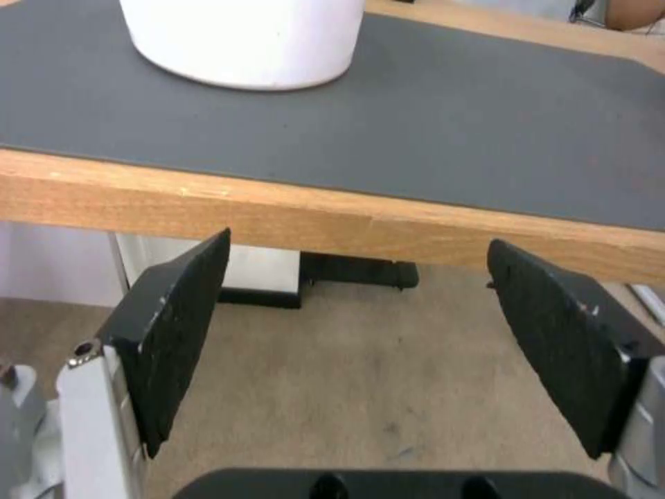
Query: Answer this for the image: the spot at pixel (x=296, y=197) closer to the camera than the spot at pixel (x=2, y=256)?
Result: Yep
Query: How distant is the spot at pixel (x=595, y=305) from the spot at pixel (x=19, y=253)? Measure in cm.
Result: 139.9 centimetres
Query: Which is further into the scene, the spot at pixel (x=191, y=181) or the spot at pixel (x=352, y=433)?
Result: The spot at pixel (x=352, y=433)
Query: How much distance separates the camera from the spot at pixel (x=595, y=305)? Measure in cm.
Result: 8.5 centimetres
